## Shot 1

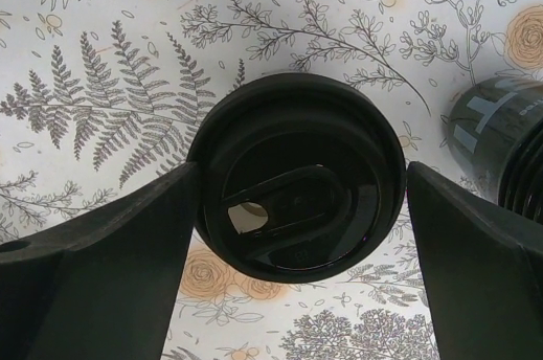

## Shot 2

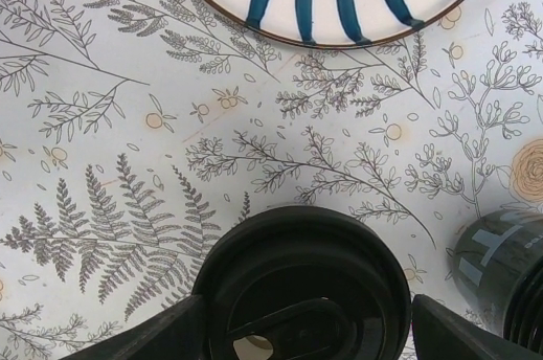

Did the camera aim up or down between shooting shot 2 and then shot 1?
Down.
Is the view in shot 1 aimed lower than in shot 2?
Yes.
